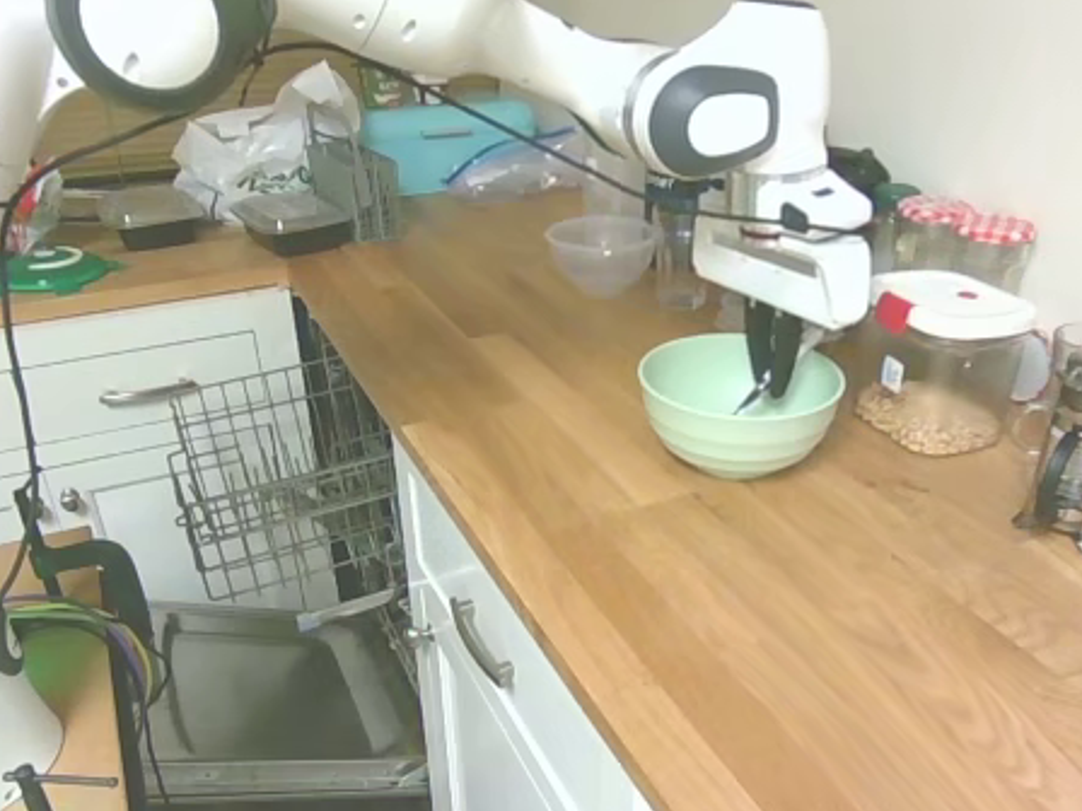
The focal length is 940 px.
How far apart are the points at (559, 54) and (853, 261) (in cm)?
29.6
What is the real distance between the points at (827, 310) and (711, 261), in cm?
15.7
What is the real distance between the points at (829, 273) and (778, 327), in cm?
10.3
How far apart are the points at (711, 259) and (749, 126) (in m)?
0.191
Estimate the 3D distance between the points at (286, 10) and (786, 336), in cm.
49.4
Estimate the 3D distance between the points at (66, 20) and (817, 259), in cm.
54.8
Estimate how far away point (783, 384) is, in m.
0.903
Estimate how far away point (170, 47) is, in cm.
51.1
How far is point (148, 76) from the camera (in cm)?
51.7
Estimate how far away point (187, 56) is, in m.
0.518
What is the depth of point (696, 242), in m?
0.916
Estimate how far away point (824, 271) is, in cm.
77.0
